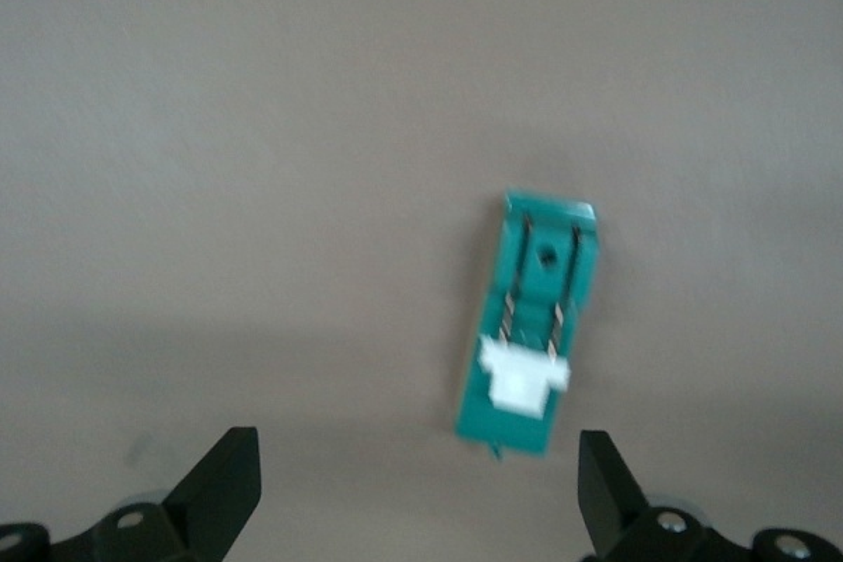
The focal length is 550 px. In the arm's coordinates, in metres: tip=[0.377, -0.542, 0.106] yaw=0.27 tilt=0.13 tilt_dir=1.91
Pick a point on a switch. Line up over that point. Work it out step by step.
Switch: at (533, 334)
Where the gripper would land: (435, 384)
Offset right in the image ≈ 0.046 m
Offset up in the image ≈ 0.029 m
Image right, in the arm's axes = (cos(yaw), sin(yaw)) = (cos(0.27), sin(0.27)) = (0.964, 0.267)
Image up, in the arm's axes = (-sin(yaw), cos(yaw)) = (-0.267, 0.964)
Move = offset right · image right + offset up · image up = 0.046 · (0.964, 0.267) + 0.029 · (-0.267, 0.964) = (0.037, 0.040) m
New position = tip + move = (0.377, -0.542) + (0.037, 0.040) = (0.414, -0.502) m
Distance to move = √(0.037² + 0.040²) = 0.054 m
Lined up already (within 0.02 m)? 0.054 ≥ 0.02, so no
